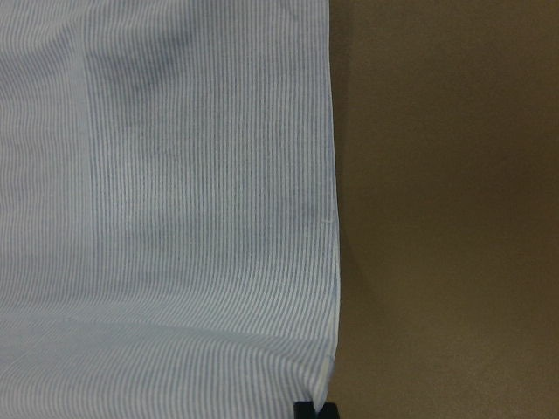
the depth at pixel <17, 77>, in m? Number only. 0.259
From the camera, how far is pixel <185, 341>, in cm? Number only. 22.6
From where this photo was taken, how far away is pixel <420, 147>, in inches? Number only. 9.0
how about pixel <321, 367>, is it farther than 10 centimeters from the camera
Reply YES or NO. YES
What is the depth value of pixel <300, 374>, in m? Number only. 0.188
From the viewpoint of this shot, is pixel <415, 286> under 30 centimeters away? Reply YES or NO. YES
